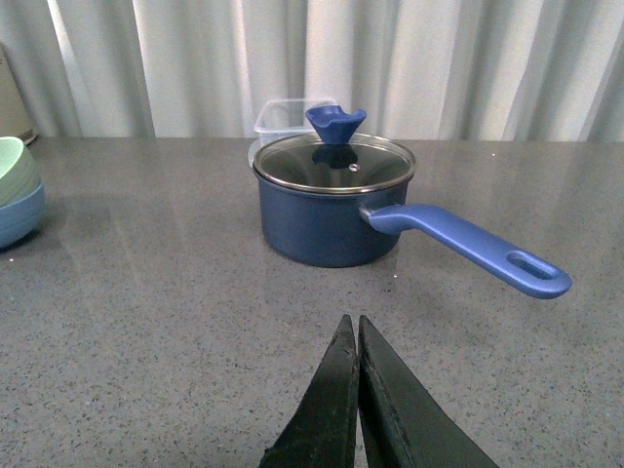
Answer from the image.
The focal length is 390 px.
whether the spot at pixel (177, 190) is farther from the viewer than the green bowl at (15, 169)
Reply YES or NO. YES.
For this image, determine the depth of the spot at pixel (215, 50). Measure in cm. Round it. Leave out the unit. 72
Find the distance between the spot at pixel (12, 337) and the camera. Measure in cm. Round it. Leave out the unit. 31
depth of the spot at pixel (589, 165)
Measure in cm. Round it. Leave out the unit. 65
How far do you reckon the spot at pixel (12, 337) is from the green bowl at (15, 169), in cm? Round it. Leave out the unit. 18
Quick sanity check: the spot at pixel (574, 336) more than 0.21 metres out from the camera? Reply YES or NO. YES.
